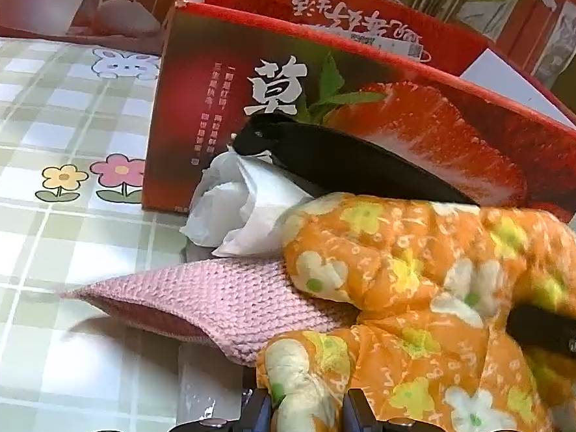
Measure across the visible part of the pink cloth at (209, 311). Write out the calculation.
Physical span ≈ 11.2 cm
Opposite edges: (102, 310), (356, 313)
Apparent span = sqrt((356 - 102)^2 + (313 - 310)^2) = 254 px
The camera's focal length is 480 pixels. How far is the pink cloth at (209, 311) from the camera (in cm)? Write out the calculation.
Depth = focal length * physical span / apparent span = 480 * 11.2 / 254 = 21.2 cm
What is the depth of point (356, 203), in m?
0.201
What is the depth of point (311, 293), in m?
0.198
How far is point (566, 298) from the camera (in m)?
0.195
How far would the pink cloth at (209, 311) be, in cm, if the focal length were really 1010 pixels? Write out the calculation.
Depth = focal length * physical span / apparent span = 1010 * 11.2 / 254 = 44.5 cm
